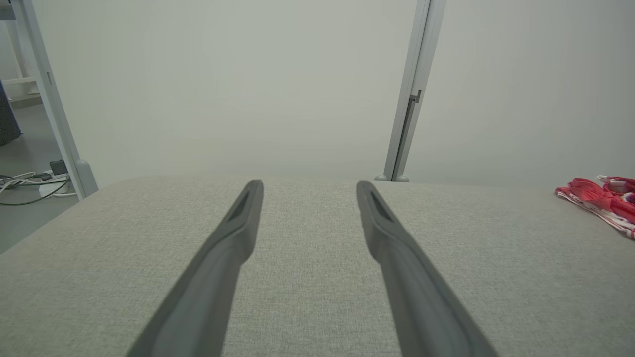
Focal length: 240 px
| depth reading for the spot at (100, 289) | 23 centimeters |
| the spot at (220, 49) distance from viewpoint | 64 centimeters |
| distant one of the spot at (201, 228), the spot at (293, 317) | the spot at (201, 228) |
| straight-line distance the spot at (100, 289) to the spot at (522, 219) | 55 centimeters |
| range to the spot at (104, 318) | 20 centimeters |
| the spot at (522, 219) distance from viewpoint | 37 centimeters |
